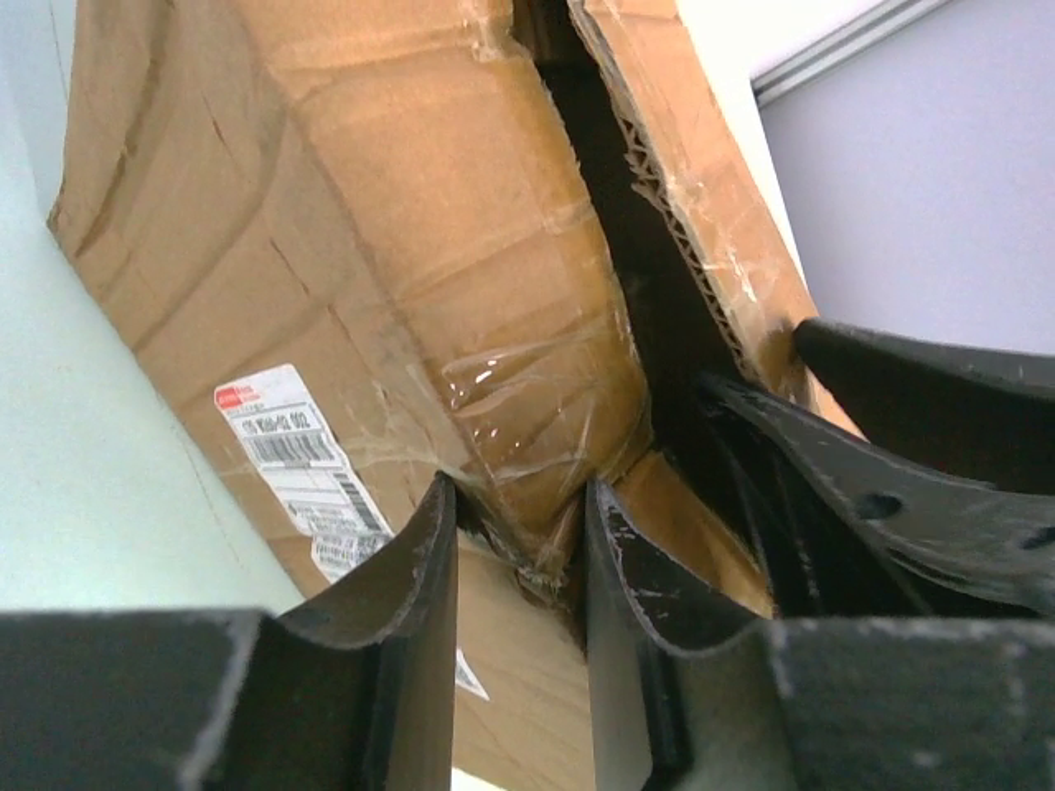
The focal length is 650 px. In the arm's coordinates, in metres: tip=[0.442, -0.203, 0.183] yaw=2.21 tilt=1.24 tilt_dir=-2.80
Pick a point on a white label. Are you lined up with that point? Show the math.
White label: at (305, 462)
Spot straight below the gripper: (521, 482)
Gap right in the picture ≈ -0.022 m
Gap up in the picture ≈ 0.012 m
Picture right, in the arm's axes = (cos(yaw), sin(yaw)) = (cos(2.21), sin(2.21)) = (-0.597, 0.803)
Picture up, in the arm's axes = (-sin(yaw), cos(yaw)) = (-0.803, -0.597)
Move = gap right × picture right + gap up × picture up = -0.022 × (-0.597, 0.803) + 0.012 × (-0.803, -0.597) = (0.003, -0.025) m
New position = tip + move = (0.442, -0.203) + (0.003, -0.025) = (0.445, -0.228) m
Distance to move = √(0.003² + (-0.025)²) = 0.025 m
Lined up (within 0.02 m)? 0.025 ≥ 0.02, so no
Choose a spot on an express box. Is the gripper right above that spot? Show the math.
Express box: at (412, 248)
Spot straight below the gripper: (521, 482)
Gap right in the picture ≈ -0.043 m
Gap up in the picture ≈ 0.037 m
Picture right, in the arm's axes = (cos(yaw), sin(yaw)) = (cos(2.21), sin(2.21)) = (-0.597, 0.803)
Picture up, in the arm's axes = (-sin(yaw), cos(yaw)) = (-0.803, -0.597)
Move = gap right × picture right + gap up × picture up = -0.043 × (-0.597, 0.803) + 0.037 × (-0.803, -0.597) = (-0.004, -0.057) m
New position = tip + move = (0.442, -0.203) + (-0.004, -0.057) = (0.438, -0.260) m
Distance to move = √((-0.004)² + (-0.057)²) = 0.057 m
Lined up (within 0.02 m)? 0.057 ≥ 0.02, so no
